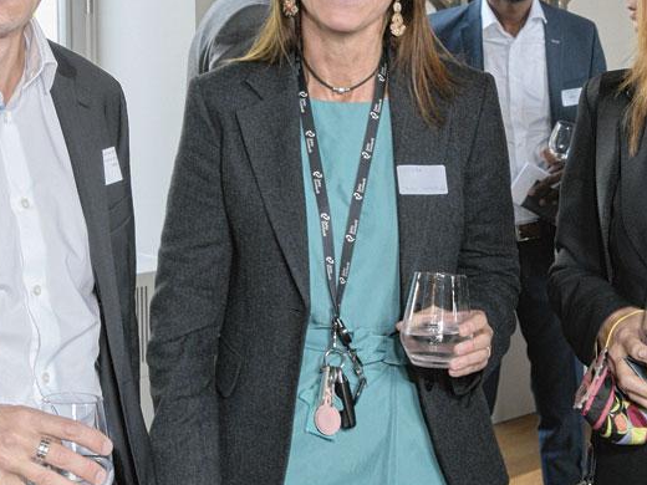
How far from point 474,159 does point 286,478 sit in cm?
55

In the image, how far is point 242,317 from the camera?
6.68 ft

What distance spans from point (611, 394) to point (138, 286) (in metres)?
3.01

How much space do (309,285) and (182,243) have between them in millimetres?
200

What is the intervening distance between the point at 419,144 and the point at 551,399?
2.40 metres

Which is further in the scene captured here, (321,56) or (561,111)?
(561,111)

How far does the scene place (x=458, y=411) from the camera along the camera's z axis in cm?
204

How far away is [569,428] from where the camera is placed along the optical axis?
4.29m

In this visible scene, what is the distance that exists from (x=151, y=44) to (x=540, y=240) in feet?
4.94

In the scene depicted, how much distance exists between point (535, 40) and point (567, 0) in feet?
5.51

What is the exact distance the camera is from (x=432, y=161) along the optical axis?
2045 millimetres

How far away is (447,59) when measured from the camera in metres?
2.18

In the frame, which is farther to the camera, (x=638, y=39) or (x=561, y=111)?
(x=561, y=111)

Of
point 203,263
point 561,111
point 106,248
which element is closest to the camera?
point 106,248

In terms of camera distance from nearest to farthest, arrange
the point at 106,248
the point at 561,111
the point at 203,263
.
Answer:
the point at 106,248 → the point at 203,263 → the point at 561,111

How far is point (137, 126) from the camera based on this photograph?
4.78 m

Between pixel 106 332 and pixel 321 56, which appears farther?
pixel 321 56

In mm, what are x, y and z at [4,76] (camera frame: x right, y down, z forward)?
(-389, -203, 1700)

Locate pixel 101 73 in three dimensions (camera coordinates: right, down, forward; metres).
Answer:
(-0.31, -0.23, 1.93)

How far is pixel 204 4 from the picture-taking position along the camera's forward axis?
4.56 m

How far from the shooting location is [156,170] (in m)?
4.71

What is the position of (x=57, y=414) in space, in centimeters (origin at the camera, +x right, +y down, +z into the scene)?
(-27, 17, 142)

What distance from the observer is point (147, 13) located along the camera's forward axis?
15.3 feet
